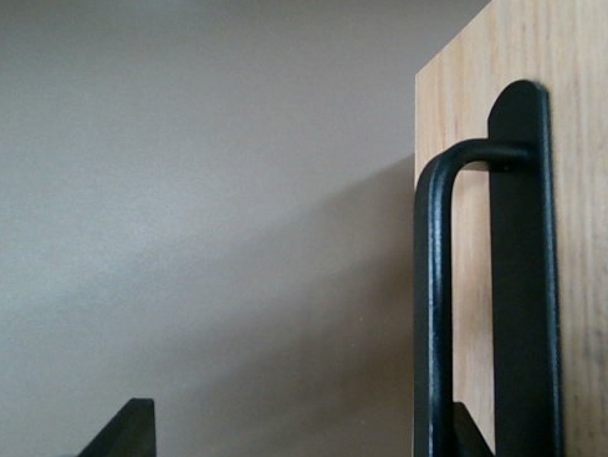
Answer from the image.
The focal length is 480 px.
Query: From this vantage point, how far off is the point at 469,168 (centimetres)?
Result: 15.7
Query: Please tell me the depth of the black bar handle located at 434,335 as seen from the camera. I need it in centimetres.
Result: 13.4
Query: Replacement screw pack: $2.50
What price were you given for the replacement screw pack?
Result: The replacement screw pack costs $2.50.
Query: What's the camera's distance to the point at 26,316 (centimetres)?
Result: 34.8
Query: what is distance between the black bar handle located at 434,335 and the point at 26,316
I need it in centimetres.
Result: 31.7
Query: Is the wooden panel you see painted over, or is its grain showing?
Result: Its wood grain is showing.
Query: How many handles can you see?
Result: Just one
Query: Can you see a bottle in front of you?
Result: No, there is no bottle in view.
